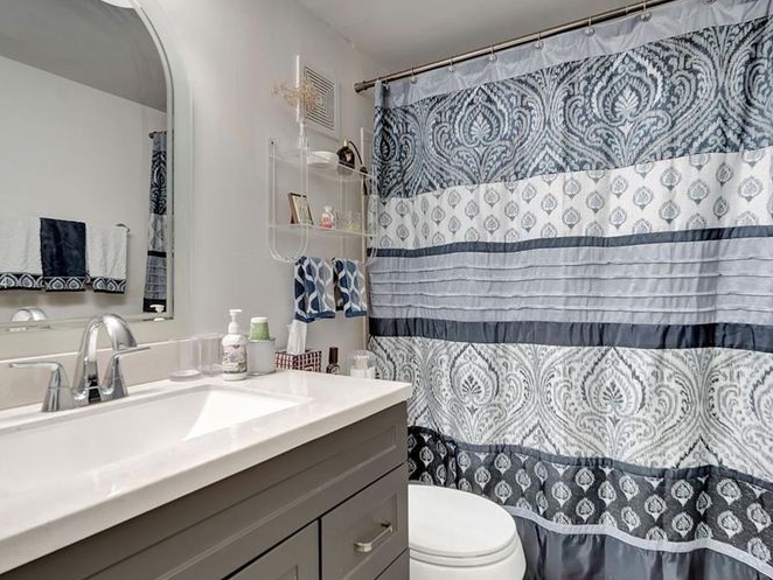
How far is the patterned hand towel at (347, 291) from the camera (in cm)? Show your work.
Edge pixels: (345, 258), (353, 317)
Physical size ≈ 24.0 cm
Size in pixels = sqrt((353 - 345)^2 + (317 - 258)^2) = 60 px
Focal length ≈ 440 px
Depth = focal length * physical size / size in pixels = 440 * 24.0 / 60 = 176.0 cm
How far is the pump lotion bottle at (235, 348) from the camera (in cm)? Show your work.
Edge pixels: (234, 308), (234, 379)
Physical size ≈ 19.3 cm
Size in pixels = 379 - 308 = 71 px
Depth = focal length * physical size / size in pixels = 440 * 19.3 / 71 = 119.6 cm
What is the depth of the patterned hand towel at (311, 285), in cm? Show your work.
Edge pixels: (307, 256), (311, 322)
Physical size ≈ 24.1 cm
Size in pixels = sqrt((311 - 307)^2 + (322 - 256)^2) = 66 px
Depth = focal length * physical size / size in pixels = 440 * 24.1 / 66 = 160.7 cm
